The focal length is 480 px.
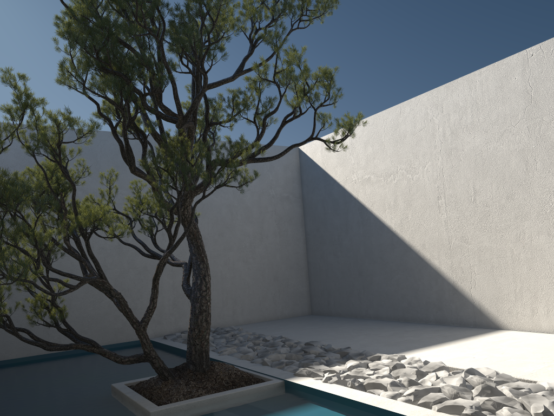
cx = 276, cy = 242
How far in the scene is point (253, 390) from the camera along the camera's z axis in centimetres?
339

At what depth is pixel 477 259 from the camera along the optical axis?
17.0ft

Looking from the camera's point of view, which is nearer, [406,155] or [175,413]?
[175,413]

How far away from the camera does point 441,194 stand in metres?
5.55

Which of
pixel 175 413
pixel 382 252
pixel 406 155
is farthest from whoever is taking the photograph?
pixel 382 252

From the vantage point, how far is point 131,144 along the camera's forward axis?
6418mm

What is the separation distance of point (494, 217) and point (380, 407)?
3.10m

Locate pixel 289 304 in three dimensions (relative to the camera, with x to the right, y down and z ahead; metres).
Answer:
(0.19, 0.98, 7.56)

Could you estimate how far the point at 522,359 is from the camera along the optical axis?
360 centimetres

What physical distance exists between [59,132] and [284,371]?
236 cm

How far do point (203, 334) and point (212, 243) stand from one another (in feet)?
11.5

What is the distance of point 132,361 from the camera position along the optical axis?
3.40 meters

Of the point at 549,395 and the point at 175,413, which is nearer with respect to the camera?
the point at 549,395

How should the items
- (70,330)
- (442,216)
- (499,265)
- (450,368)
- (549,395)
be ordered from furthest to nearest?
(442,216)
(499,265)
(450,368)
(70,330)
(549,395)

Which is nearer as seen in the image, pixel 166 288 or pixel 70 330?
pixel 70 330

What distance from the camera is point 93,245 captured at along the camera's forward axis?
19.9 ft

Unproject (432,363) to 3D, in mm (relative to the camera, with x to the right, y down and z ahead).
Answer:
(1140, 881, 3507)

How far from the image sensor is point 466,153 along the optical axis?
5.26 metres

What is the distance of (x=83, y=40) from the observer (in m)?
2.63

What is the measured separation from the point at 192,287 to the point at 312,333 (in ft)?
7.94

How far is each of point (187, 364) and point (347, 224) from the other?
3970 mm

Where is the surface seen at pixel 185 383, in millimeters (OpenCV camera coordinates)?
(-651, 996, 3398)

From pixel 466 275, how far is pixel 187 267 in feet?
10.6
